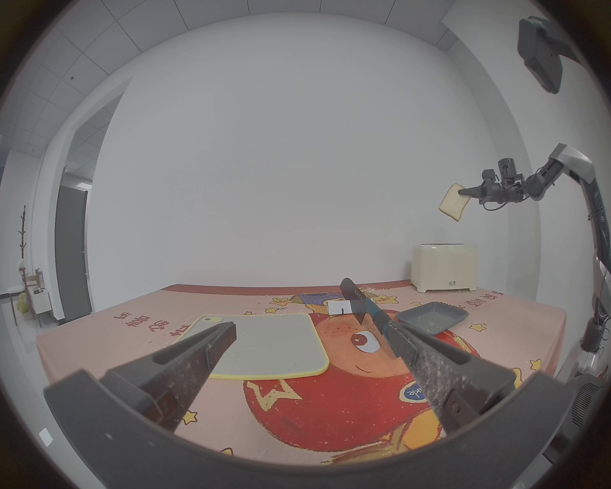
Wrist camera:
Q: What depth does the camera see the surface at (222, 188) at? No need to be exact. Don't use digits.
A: Sixty-two centimetres.
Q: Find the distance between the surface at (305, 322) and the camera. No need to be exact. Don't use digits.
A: Thirty-three centimetres.
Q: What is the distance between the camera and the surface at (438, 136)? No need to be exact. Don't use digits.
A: Sixty-six centimetres.
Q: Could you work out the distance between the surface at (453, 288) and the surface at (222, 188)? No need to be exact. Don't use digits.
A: Ninety-four centimetres.
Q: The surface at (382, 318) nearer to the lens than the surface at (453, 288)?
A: Yes.
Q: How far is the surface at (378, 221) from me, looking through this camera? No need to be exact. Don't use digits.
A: Sixty-five centimetres.
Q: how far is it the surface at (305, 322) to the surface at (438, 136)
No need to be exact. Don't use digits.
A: One hundred twelve centimetres.
